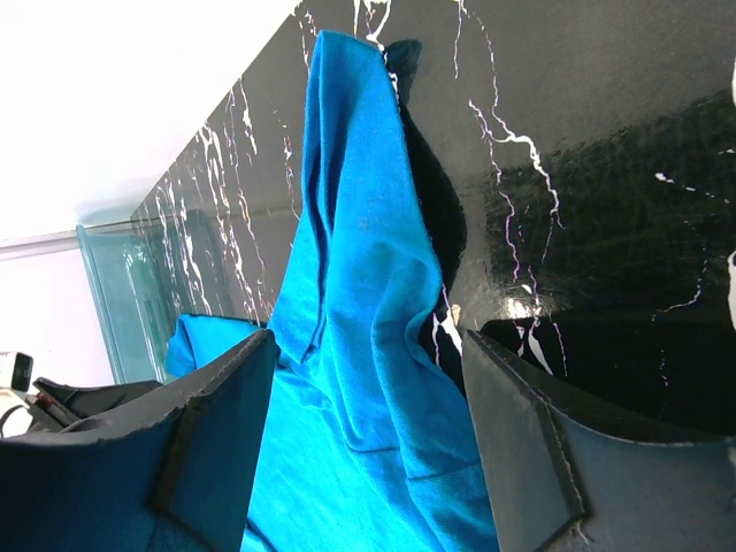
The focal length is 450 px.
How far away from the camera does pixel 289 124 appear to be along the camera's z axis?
22.3 centimetres

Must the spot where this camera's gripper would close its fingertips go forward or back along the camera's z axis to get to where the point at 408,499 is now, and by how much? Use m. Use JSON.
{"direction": "forward", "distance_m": 0.027}

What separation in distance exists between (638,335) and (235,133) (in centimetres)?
25.6

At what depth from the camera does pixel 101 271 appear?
0.737 meters

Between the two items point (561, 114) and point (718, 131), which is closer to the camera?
point (718, 131)

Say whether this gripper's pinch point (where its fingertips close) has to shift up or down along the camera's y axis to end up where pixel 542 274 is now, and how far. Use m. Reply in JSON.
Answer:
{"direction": "up", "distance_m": 0.021}

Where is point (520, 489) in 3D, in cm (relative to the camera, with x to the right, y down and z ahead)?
(3.1, 4.3, 9.3)

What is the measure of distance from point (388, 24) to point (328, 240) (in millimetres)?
87

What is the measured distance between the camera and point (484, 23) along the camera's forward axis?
120 mm

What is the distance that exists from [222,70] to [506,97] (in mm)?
189

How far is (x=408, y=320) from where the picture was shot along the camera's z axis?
16.4cm

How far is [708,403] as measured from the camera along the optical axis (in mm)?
96

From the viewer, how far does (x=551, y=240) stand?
0.119 metres

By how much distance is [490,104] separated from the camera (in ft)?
0.409

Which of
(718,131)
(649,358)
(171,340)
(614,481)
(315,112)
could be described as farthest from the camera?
(171,340)

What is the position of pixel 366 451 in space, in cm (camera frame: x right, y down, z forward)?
(-0.3, 7.2, 19.1)

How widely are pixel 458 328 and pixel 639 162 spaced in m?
0.078

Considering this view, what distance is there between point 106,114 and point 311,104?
0.182m

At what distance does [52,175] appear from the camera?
388 millimetres

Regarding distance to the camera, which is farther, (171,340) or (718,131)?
(171,340)

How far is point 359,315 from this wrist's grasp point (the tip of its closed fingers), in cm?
2.9

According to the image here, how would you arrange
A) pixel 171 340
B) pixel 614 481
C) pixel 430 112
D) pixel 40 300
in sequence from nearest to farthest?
pixel 614 481
pixel 430 112
pixel 171 340
pixel 40 300

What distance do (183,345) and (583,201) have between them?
489mm

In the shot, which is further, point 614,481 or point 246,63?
point 246,63

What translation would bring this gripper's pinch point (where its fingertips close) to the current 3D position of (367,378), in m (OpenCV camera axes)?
(0.000, 0.020, 0.032)

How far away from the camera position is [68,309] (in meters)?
0.753

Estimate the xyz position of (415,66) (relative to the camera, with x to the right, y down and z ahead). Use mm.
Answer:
(14, -69, 145)
